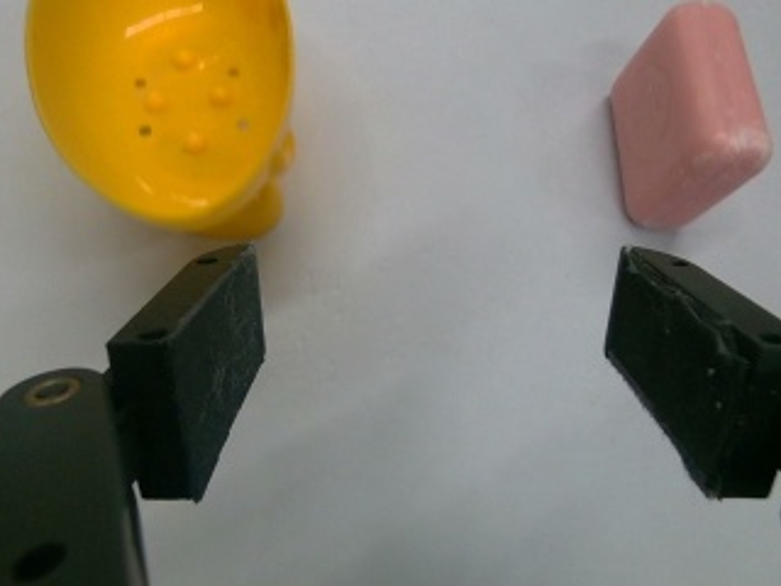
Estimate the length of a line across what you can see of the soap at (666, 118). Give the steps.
Physical size ~ 5.6 cm
Edges: (613, 133), (756, 94)
Apparent size = sqrt((756 - 613)**2 + (133 - 94)**2) = 148 px
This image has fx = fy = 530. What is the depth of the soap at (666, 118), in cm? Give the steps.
Distance = focal length * physical size / apparent size = 530 * 5.6 / 148 = 20.1 cm
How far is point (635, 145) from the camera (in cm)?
21.8
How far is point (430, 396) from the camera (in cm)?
18.0
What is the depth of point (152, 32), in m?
0.19
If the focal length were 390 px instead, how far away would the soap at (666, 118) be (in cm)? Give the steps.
Distance = focal length * physical size / apparent size = 390 * 5.6 / 148 = 14.8 cm
